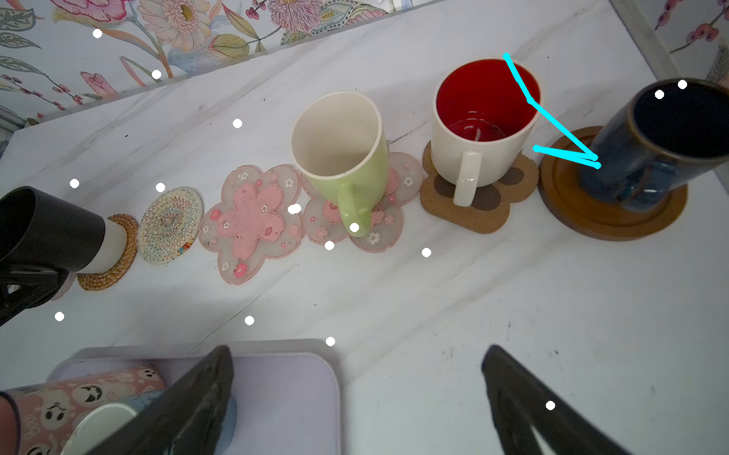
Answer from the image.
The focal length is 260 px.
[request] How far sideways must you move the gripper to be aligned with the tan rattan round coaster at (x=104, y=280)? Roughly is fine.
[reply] left: 35 cm
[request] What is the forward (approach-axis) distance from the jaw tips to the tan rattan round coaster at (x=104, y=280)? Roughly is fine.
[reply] 22 cm
